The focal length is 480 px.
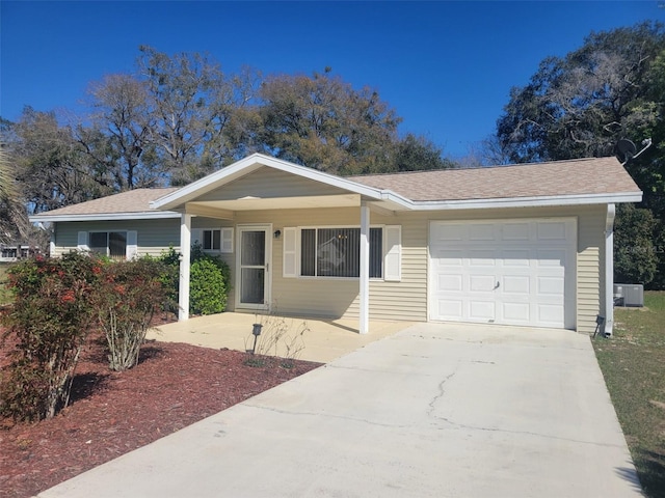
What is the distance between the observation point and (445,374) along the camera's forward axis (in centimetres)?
636

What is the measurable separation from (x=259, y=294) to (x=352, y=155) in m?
18.7

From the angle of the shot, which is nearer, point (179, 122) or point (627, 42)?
point (627, 42)

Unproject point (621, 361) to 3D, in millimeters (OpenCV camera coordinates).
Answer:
(4272, 1664, 7129)

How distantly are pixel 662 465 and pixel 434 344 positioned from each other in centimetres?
464

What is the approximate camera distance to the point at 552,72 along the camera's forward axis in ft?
89.2

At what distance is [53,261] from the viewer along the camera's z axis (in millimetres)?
4406

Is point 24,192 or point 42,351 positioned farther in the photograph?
point 24,192

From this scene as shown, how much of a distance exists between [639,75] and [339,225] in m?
21.3

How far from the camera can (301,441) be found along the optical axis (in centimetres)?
406

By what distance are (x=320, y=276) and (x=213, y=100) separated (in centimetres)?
2386

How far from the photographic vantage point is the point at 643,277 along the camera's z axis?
17.3 m

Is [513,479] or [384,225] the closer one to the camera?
[513,479]

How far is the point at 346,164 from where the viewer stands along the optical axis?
28281 mm

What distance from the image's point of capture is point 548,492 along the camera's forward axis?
3.23m

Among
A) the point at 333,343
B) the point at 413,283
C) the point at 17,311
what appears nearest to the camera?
the point at 17,311

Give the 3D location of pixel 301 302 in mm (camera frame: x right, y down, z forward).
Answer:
(-757, 1322, 11930)

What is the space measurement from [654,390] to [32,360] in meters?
6.55

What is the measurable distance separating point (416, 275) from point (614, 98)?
20.4 metres

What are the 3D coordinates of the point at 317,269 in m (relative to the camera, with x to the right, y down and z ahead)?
(-0.37, 0.49, 11.80)

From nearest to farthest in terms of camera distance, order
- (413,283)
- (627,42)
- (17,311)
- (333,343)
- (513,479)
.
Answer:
(513,479) → (17,311) → (333,343) → (413,283) → (627,42)

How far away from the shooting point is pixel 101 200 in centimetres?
1653

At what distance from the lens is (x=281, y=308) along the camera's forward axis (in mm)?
12133
